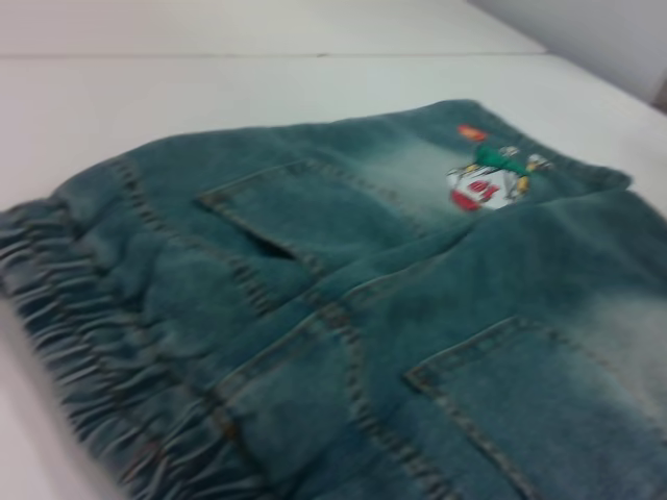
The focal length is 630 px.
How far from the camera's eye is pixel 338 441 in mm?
248

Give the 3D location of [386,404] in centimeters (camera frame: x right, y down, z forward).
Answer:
(2.5, 6.4, 27.0)

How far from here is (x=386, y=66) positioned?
2.229 ft

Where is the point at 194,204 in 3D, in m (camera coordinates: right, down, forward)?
(-0.073, -0.027, 0.350)

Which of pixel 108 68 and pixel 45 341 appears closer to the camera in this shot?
pixel 45 341

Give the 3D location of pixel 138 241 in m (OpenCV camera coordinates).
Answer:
(-0.092, -0.006, 0.309)

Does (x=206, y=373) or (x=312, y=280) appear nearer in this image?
(x=206, y=373)

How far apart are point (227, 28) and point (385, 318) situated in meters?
0.418

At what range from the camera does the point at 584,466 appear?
0.939 feet

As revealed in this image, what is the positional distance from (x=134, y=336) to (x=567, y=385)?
21.4cm

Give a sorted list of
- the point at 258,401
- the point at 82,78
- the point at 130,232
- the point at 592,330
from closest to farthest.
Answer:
the point at 258,401, the point at 130,232, the point at 592,330, the point at 82,78

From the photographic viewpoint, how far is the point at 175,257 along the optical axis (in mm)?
304

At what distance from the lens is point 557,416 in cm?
30.6

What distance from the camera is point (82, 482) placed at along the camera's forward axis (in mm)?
225

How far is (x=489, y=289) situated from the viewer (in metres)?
0.357

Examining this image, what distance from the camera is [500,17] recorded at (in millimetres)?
1042

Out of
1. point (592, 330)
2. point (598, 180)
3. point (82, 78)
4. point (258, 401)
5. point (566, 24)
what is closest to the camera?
point (258, 401)

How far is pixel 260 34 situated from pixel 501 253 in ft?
1.234

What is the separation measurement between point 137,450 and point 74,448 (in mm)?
25

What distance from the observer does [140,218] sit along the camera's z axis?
32.2 centimetres

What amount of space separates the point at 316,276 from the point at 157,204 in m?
0.092

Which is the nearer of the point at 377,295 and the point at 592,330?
the point at 377,295

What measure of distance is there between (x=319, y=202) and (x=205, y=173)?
73 millimetres
